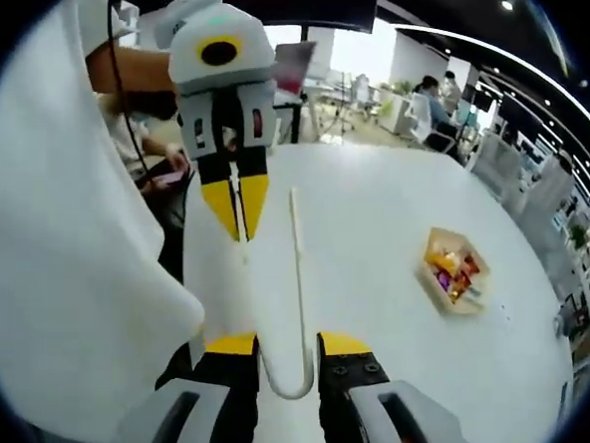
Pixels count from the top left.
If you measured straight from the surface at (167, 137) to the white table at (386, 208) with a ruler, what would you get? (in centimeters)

about 316.8 cm

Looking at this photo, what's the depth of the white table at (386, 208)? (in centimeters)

about 45.4 cm

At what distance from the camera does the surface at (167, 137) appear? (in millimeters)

about 2524 mm

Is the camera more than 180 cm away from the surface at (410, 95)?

yes

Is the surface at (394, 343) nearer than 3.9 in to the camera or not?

no

